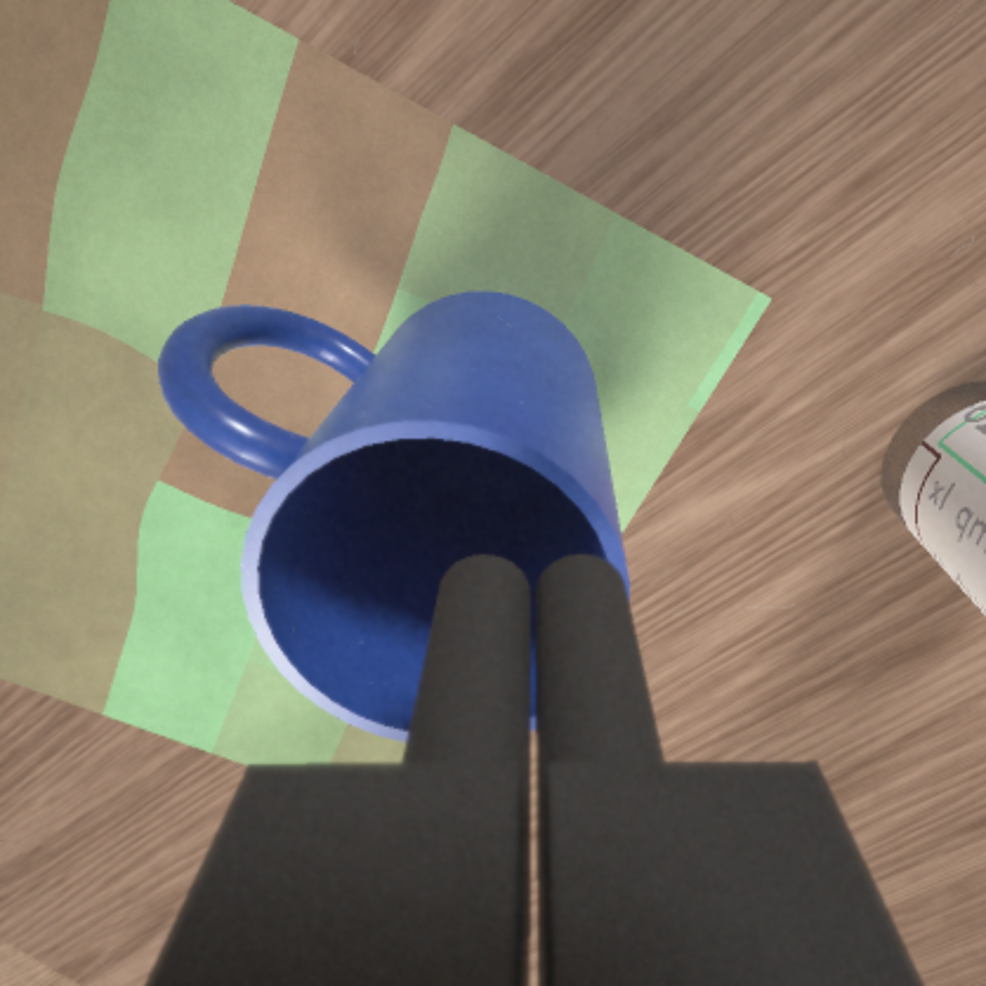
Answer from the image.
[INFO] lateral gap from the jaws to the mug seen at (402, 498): 40 millimetres to the left
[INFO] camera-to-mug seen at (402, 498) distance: 221 millimetres
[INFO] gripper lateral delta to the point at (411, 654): 28 millimetres to the left
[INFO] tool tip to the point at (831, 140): 163 millimetres
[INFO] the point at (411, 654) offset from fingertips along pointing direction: 45 millimetres
